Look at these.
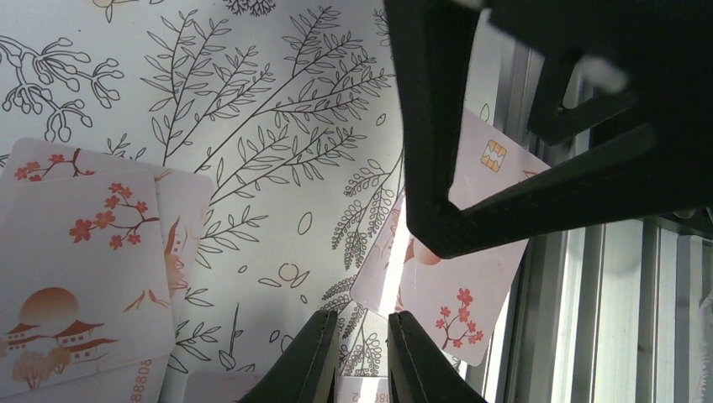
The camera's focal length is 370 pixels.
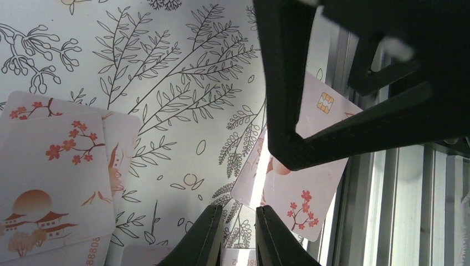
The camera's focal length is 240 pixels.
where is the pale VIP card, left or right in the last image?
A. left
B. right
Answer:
A
